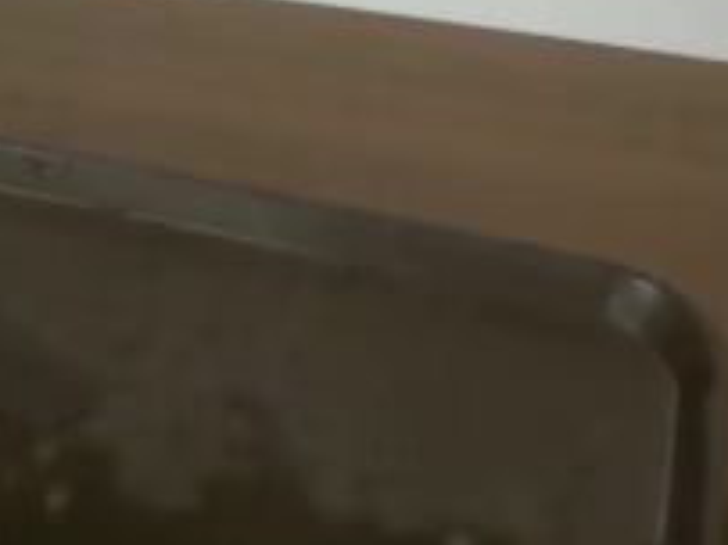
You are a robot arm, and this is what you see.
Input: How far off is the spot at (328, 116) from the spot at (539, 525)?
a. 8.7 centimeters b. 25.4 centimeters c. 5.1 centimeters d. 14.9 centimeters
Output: b
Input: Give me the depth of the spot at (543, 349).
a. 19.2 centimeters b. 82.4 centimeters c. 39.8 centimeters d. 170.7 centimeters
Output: c
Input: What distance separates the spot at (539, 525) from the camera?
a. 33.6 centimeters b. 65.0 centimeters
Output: a
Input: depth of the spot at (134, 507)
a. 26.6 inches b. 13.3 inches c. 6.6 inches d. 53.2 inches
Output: b
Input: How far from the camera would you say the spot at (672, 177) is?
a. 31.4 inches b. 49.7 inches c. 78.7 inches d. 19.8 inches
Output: d
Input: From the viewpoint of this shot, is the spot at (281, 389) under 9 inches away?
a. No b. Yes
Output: a
